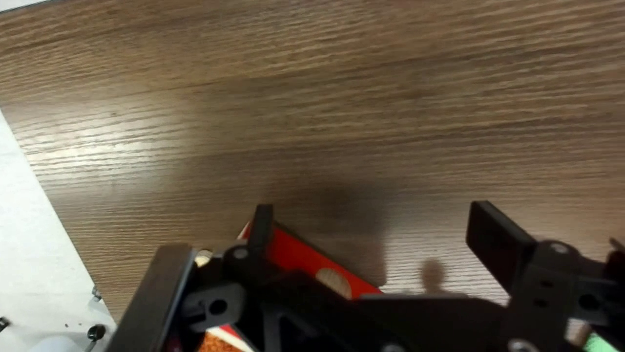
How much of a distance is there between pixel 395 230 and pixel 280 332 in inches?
6.06

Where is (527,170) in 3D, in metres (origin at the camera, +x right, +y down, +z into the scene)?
(0.123, -0.004, 0.207)

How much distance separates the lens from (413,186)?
8.73 inches

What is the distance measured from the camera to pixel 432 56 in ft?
0.616

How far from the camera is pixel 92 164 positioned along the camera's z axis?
0.251 metres

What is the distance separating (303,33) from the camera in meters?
0.192

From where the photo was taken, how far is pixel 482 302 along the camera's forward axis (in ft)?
0.309

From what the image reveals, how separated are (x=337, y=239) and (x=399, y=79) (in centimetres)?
11.4

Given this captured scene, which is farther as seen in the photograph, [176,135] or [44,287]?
[44,287]

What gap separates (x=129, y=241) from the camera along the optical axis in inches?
10.98

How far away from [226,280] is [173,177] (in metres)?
0.156

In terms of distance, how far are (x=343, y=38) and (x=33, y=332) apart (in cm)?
226.5

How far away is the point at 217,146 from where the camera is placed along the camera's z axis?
0.755 feet

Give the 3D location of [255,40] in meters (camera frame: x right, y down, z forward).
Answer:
(-0.033, -0.075, 0.198)

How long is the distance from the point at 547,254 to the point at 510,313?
0.153 ft

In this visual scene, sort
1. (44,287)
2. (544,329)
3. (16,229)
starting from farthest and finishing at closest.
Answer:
(44,287), (16,229), (544,329)

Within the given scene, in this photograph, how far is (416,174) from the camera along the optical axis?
0.218 metres

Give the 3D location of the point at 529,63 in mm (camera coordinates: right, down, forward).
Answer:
(109, -58, 182)

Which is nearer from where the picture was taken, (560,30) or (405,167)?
(560,30)

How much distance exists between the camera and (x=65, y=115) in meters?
0.237

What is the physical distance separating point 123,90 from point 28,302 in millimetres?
1988

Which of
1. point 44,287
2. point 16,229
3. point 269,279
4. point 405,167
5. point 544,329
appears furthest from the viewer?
point 44,287

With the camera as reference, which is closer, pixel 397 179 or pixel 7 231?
pixel 397 179
